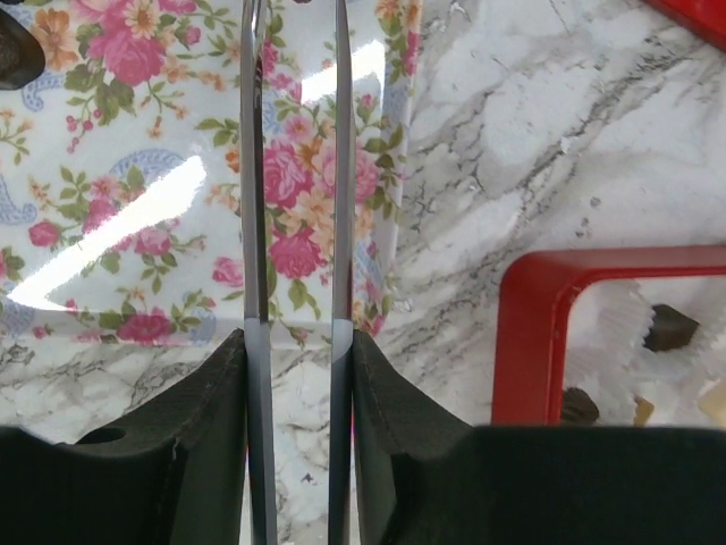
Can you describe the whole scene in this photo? A gripper with two long metal jaws points over a white and grey marble-patterned surface. On the left is a shiny tray printed with pink roses and green leaves, with a dark object at its edge. On the right is a red-rimmed container holding dark and pale pieces, some in clear frilly wrappers or cups.
When you look at this photo, can you tell me which of the two, the point at x=656, y=286 or the tray at x=124, y=227, is positioned farther away from the camera that took it? Of the point at x=656, y=286 and the tray at x=124, y=227, the more distant from the viewpoint is the point at x=656, y=286.
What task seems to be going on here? The gripper seems to be moving small pieces, perhaps chocolates, between the red container and the flowered tray.
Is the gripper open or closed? Slightly open
Please tell me whether the point at x=689, y=159 or the point at x=169, y=178 is farther from the camera. Looking at the point at x=689, y=159 and the point at x=169, y=178, the one further back is the point at x=689, y=159.
Straight-line distance, the tray at x=124, y=227 to the point at x=656, y=286 (centimetres)? A string stretched from the tray at x=124, y=227 to the point at x=656, y=286 would measure 29.0 cm.
I want to know how far the point at x=169, y=178 is from the point at x=711, y=274. (in centimetres) From the point at x=169, y=178 to the point at x=711, y=274 it is 25.7 cm.
